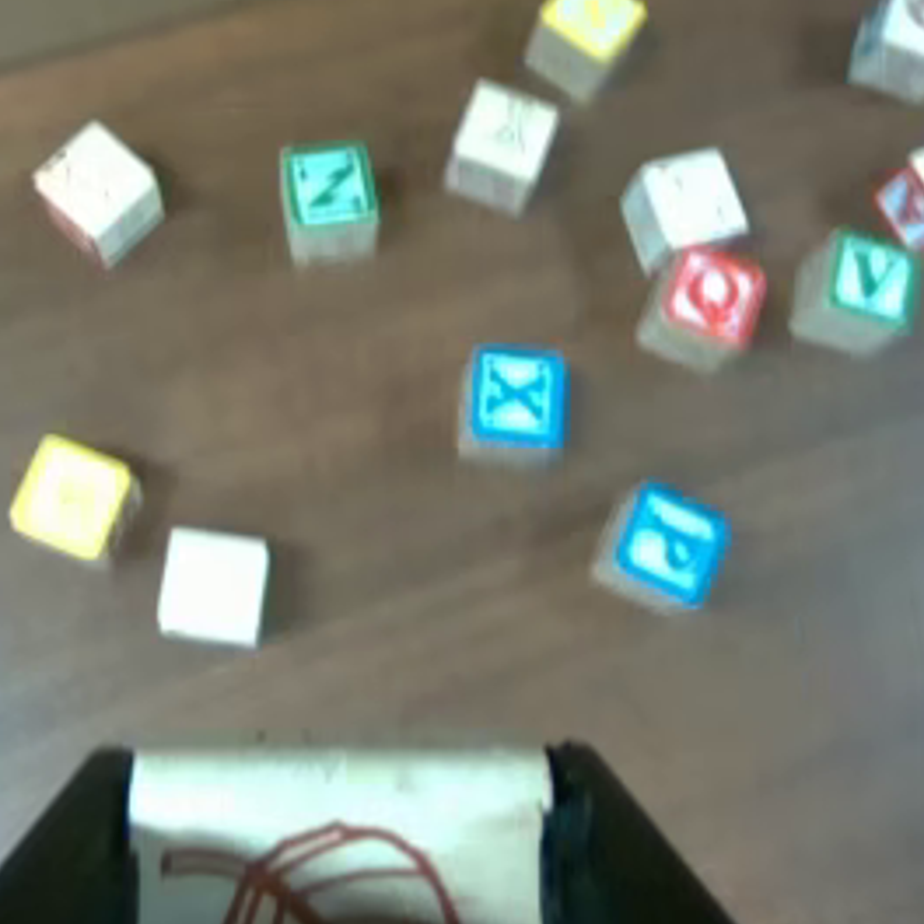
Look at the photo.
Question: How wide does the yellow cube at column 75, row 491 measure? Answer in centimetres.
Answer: about 3.5 centimetres

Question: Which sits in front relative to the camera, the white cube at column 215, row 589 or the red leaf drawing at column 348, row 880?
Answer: the red leaf drawing

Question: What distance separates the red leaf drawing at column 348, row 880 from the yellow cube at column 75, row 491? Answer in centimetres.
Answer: about 29.2 centimetres

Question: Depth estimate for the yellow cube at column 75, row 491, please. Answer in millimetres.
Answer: about 356 millimetres

